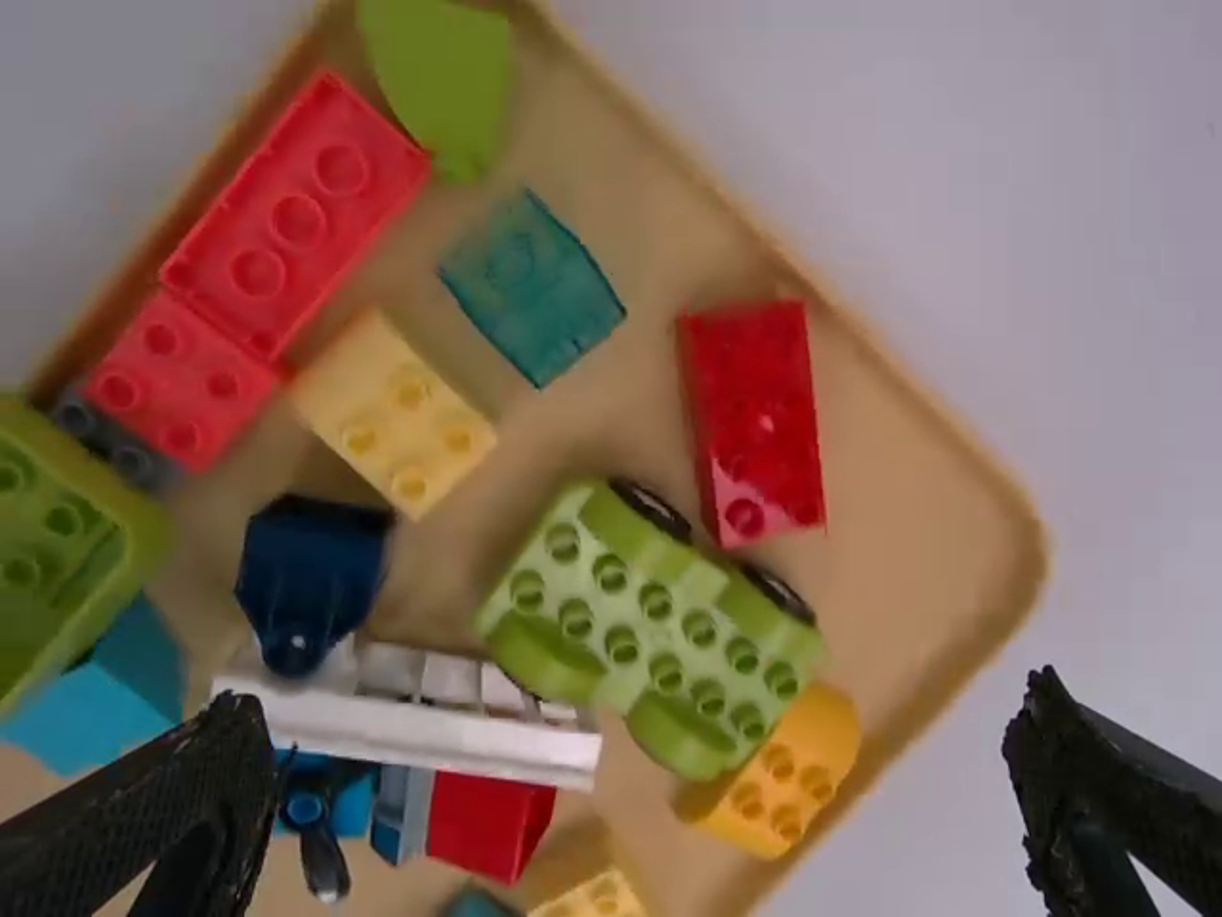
Would the pale yellow block @ <396, 413> make it through a 6cm-wide passage? Answer in JSON.
Answer: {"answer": true}
Which is at less depth: the pale yellow block @ <396, 413> or the orange-yellow block @ <781, 774>? Answer in JSON.
Answer: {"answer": "pale yellow block"}
Whats the length of the pale yellow block @ <396, 413>
Measure in centimeters. Answer in JSON.
Answer: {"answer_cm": 4.5}
What's the distance to the teal block @ <531, 287> from the camera position, in centimeters? Answer in JSON.
Answer: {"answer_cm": 18.8}
